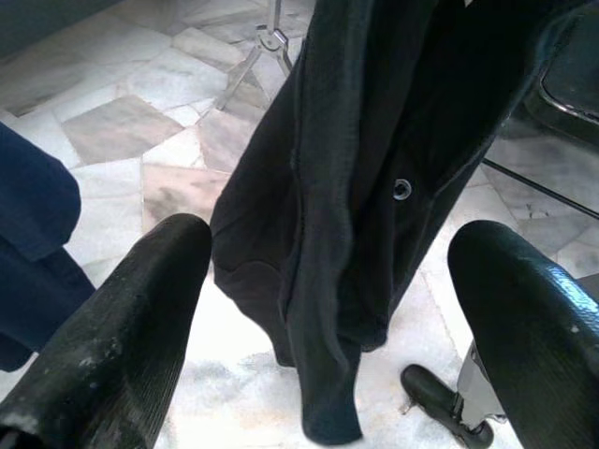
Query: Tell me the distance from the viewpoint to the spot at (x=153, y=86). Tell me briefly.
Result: Measured from the camera, the spot at (x=153, y=86) is 1.16 metres away.
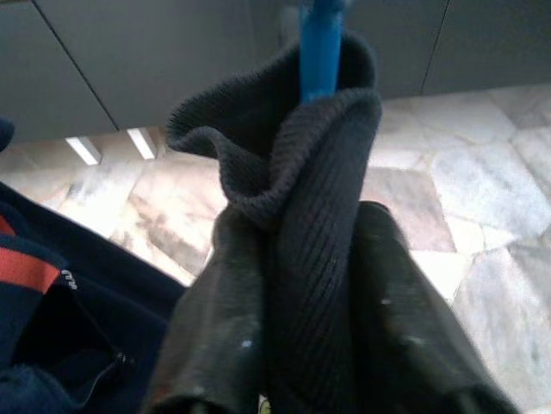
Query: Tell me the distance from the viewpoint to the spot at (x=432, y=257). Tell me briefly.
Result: Measured from the camera, the spot at (x=432, y=257) is 0.82 metres away.
